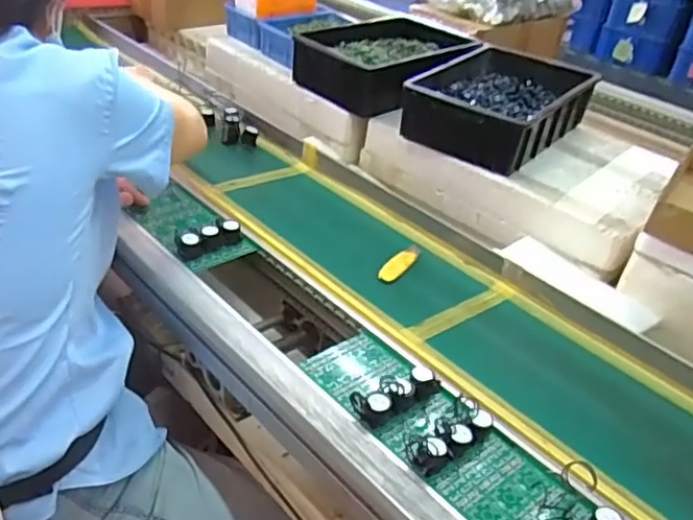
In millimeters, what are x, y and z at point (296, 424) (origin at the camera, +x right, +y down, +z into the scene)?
(-49, 159, 614)

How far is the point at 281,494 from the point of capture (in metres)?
0.689

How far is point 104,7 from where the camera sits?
4.744ft

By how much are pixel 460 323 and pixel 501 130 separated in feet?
1.028

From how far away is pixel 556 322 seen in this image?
77.9 cm

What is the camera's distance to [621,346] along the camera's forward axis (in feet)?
2.425

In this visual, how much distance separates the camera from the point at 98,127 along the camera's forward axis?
616 millimetres

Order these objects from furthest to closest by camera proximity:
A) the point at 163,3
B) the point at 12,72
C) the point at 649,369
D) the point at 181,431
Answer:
the point at 163,3, the point at 181,431, the point at 649,369, the point at 12,72

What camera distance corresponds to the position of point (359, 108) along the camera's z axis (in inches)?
42.36

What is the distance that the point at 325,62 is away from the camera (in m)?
1.071

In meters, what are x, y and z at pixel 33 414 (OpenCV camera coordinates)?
(-0.318, 0.156, 0.622)

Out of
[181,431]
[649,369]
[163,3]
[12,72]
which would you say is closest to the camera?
[12,72]

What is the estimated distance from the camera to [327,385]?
0.650 m

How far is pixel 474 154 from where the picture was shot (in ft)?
3.178

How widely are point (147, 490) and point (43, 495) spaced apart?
12.2cm

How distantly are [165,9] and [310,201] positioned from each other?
692 millimetres

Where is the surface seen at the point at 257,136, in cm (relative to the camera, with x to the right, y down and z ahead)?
(-14.8, -19.6, 106.1)

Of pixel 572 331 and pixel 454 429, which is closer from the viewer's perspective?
pixel 454 429

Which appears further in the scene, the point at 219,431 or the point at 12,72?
the point at 219,431

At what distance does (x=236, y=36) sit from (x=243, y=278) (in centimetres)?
64.4

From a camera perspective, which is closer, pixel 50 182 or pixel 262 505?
pixel 50 182

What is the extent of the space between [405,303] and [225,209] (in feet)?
0.928

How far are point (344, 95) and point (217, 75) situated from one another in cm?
38.5
